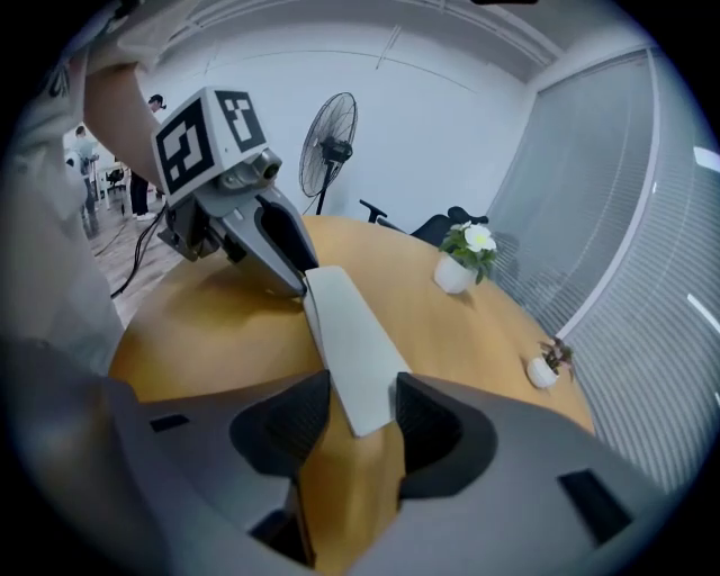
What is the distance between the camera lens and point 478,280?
29.2cm

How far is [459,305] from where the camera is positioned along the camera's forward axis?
32.2cm

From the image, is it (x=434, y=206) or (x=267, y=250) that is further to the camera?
(x=434, y=206)

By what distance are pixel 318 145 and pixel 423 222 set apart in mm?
1068

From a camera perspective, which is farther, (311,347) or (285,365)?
(311,347)

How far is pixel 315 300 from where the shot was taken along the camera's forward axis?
0.527 ft

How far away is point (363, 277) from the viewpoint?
0.893 ft

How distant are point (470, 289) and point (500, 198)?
118.5 centimetres

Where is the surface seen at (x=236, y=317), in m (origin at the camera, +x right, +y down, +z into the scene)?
(-0.117, 0.028, 0.135)

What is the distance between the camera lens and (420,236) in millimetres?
1267

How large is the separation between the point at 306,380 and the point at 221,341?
0.302 feet

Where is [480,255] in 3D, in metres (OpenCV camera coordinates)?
(0.221, -0.060, 0.275)

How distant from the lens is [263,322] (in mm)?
143

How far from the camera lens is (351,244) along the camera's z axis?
14.72 inches

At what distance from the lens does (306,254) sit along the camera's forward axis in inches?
7.44

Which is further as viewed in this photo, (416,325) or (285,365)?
(416,325)

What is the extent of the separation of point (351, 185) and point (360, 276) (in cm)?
154.7

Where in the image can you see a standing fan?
(333,129)
